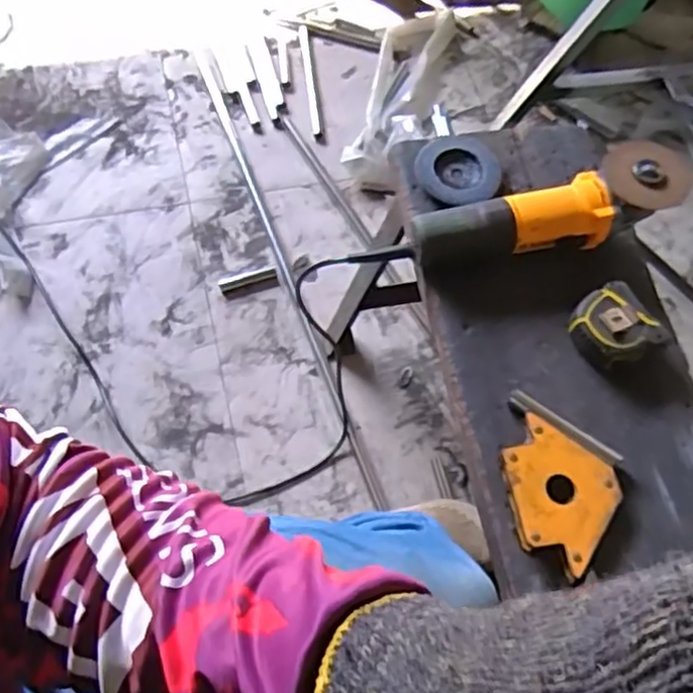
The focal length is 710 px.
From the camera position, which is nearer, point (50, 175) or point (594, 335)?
point (594, 335)

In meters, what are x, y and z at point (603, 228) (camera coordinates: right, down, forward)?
(0.264, -0.121, 0.735)

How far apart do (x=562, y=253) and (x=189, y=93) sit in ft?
2.713

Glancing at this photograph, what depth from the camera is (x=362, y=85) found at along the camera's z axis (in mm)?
1316

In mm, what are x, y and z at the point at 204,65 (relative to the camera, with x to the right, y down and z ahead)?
(-283, -560, 1396)

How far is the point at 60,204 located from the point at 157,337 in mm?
301

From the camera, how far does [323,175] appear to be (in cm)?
125.0

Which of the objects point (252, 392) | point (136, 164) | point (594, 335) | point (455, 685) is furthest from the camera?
point (136, 164)

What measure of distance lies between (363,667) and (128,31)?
1.497 metres

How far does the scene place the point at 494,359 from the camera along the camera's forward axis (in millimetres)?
726

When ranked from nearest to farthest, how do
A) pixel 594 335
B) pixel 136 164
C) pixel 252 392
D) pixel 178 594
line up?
pixel 178 594 < pixel 594 335 < pixel 252 392 < pixel 136 164

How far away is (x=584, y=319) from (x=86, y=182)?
0.870 meters

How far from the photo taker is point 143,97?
1275 mm

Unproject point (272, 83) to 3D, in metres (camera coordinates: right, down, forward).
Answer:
(-0.139, -0.491, 1.311)

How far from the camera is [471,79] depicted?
135.4 centimetres

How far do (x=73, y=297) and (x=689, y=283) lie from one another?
1042 mm

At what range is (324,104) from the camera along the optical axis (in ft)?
4.275

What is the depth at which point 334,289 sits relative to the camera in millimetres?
1160

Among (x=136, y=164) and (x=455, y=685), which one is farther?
(x=136, y=164)

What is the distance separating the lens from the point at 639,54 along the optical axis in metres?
1.408

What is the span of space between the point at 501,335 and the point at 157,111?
84.2 centimetres

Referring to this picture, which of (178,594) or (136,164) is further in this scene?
(136,164)

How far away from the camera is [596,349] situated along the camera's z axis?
70.0 cm
